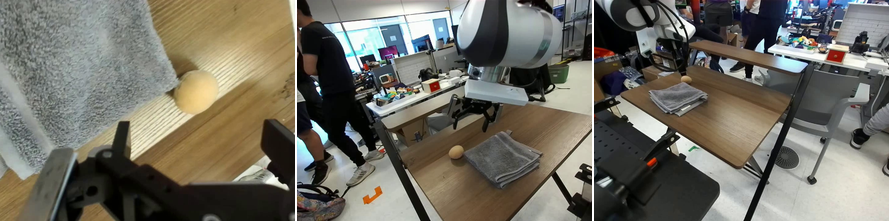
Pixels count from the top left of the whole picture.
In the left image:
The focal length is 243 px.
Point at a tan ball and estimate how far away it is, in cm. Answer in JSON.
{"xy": [196, 92], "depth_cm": 25.3}
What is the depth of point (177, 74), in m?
0.264
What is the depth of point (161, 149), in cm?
30.4
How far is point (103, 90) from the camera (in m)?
0.220
